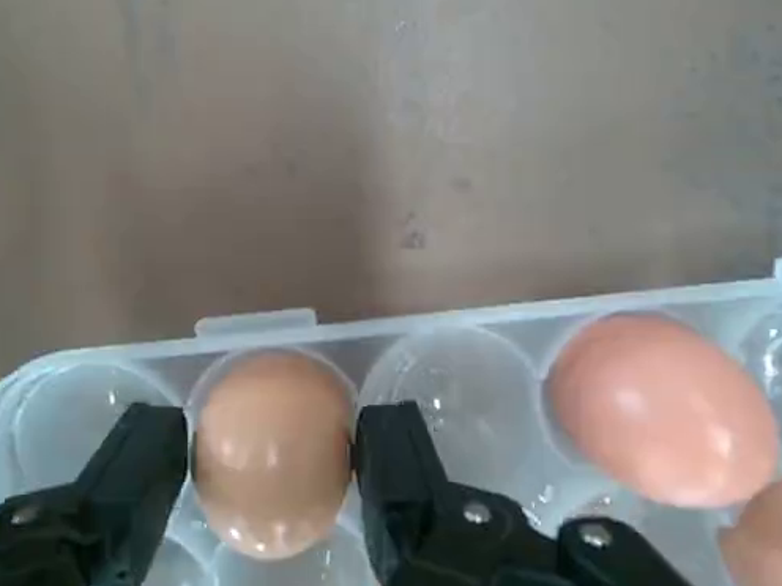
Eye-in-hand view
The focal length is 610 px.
is the end-cup egg thinner than 5 cm across
Answer in JSON.
Answer:
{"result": true}
Distance of the end-cup egg from the lens? Answer in cm. Answer in JSON.
Answer:
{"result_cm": 12.6}
